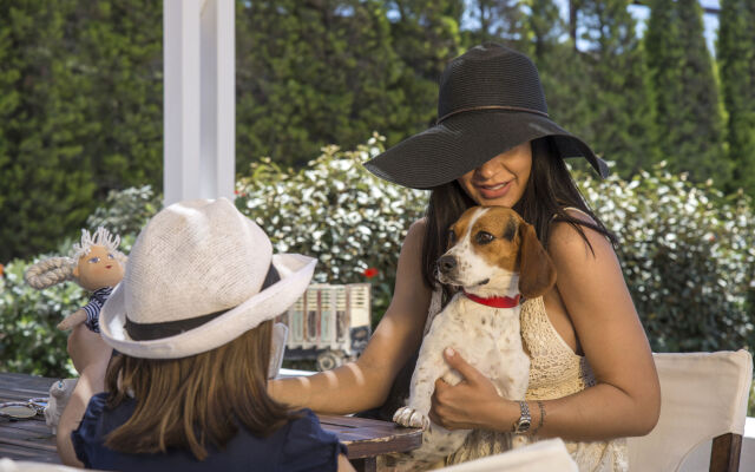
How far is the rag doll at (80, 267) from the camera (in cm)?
198.4
